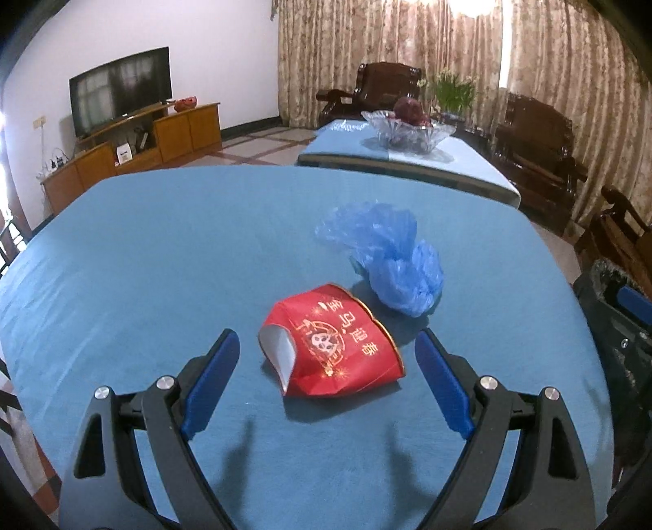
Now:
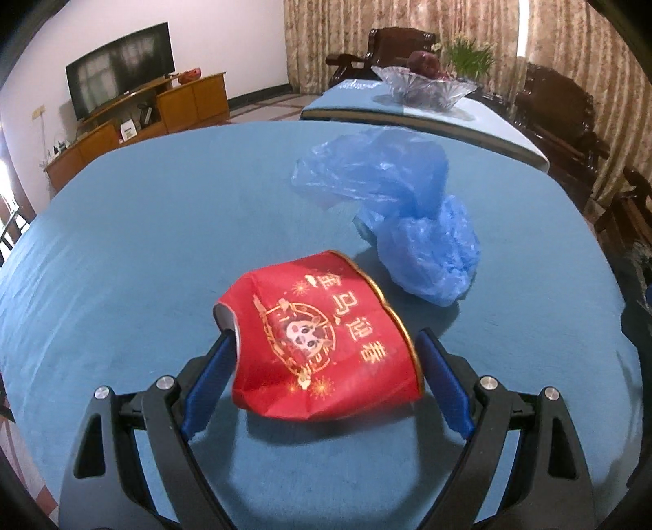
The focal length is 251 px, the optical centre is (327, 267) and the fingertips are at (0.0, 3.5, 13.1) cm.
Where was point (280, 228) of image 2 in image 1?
[294, 265]
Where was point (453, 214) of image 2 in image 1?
[422, 254]
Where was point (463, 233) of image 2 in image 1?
[430, 268]
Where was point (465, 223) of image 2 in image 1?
[432, 260]
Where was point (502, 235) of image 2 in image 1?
[466, 264]
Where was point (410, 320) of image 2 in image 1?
[392, 327]
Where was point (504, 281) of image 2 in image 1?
[465, 299]
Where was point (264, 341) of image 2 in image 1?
[304, 347]
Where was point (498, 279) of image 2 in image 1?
[463, 297]
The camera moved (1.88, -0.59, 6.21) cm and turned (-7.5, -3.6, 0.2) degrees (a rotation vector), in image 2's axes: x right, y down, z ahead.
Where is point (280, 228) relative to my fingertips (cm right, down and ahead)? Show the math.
In image 1: (294, 265)
Lens distortion: small
Without the rotation = (294, 265) rotated by (7.5, 3.6, -0.2) degrees = (310, 232)
Shift in x = 310 - 280 = 30 px
Pixels from centre = 310 - 327 = -17 px
Depth = (focal length * move right - pixels from centre * move ahead) / shift = (251 * 1.88 - (-17) * 6.21) / 30 = (471.88 - (-105.57)) / 30 = 577.45 / 30 = 19.2 cm
Right of the camera = (x - centre x) * depth / focal length = (280 - 327) * 19.2 / 251 = -3.6 cm
Down from the camera = (y - centre y) * depth / focal length = (228 - 267) * 19.2 / 251 = -3.0 cm
From the fingertips = (right, down, depth) - fingertips = (-3.6, -3.0, 19.2) - (0.0, 3.5, 13.1) = (-3.6, -6.5, 6.1) cm
If I closed now, would that point be between the fingertips? no
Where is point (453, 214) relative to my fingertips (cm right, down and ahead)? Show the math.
In image 1: (422, 254)
Lens distortion: too large to triangulate
Estimated depth ≈ 14.0 cm
Right of the camera ≈ 7.8 cm
Down from the camera ≈ -3.3 cm
From the fingertips = (right, down, depth) - fingertips = (7.8, -3.3, 14.0) - (0.0, 3.5, 13.1) = (7.8, -6.8, 0.9) cm
If I closed now, would that point be between the fingertips? no
